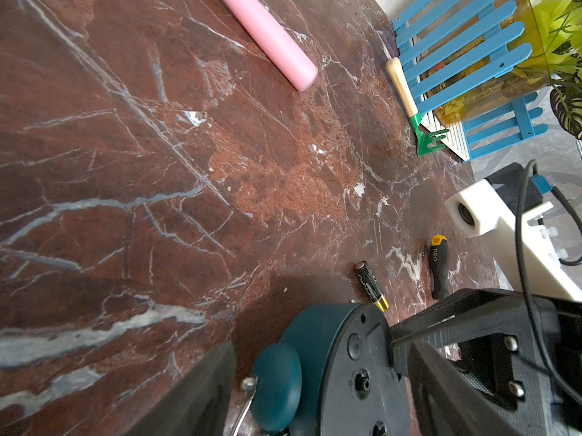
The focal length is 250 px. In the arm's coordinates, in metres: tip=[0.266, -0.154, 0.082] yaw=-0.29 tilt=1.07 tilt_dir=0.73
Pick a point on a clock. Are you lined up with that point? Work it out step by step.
Clock: pixel (313, 335)
Going straight down, the gripper lands at: (234, 343)
Gap right in the image ~ 0.027 m
Gap up in the image ~ 0.005 m
Image right, in the arm's axes = (cos(yaw), sin(yaw)) = (cos(-0.29), sin(-0.29)) = (0.958, -0.286)
Image up, in the arm's axes = (-sin(yaw), cos(yaw)) = (0.286, 0.958)
Move = gap right * image right + gap up * image up = 0.027 * (0.958, -0.286) + 0.005 * (0.286, 0.958) = (0.027, -0.003) m
Target = tip + move = (0.266, -0.154) + (0.027, -0.003) = (0.293, -0.157) m
Distance to move = sqrt(0.027**2 + (-0.003)**2) = 0.027 m
Lined up (within 0.02 m)? 0.027 >= 0.02, so no
